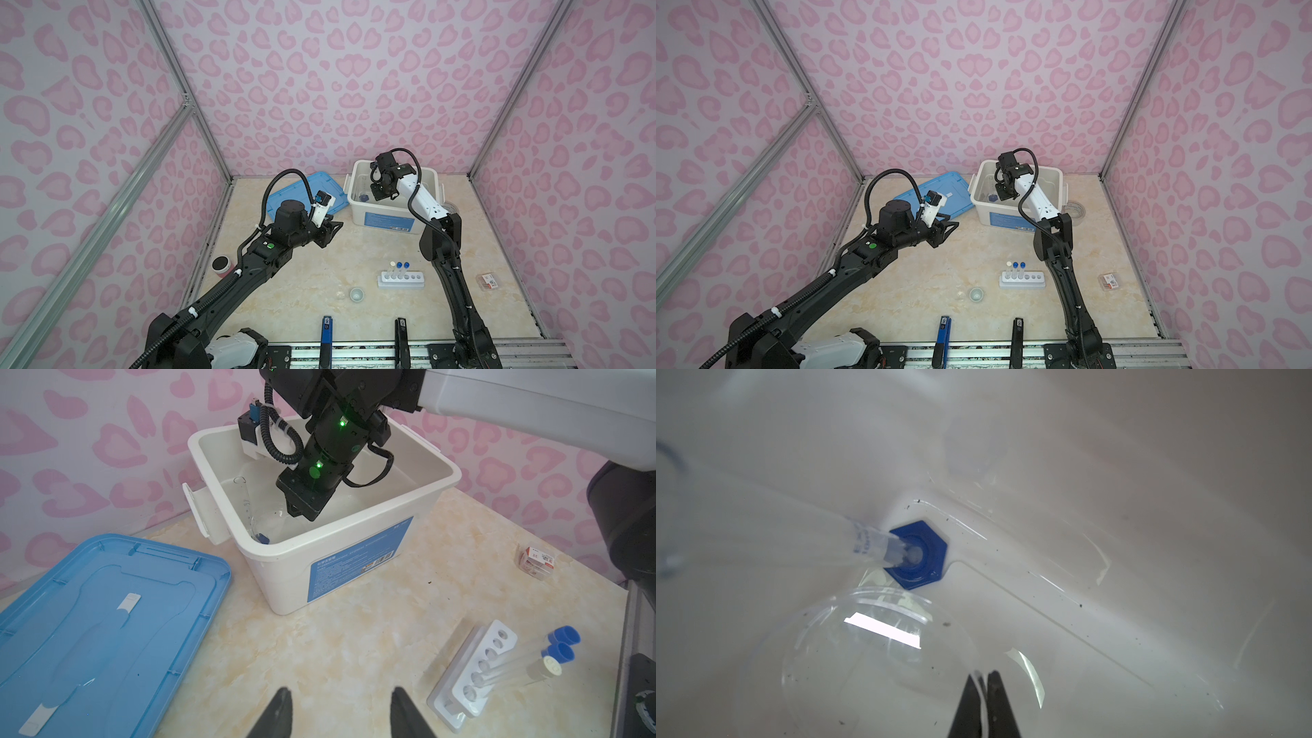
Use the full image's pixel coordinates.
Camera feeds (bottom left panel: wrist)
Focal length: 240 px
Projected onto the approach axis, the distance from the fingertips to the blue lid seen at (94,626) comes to 0.196 m.
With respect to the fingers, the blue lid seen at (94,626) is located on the left.
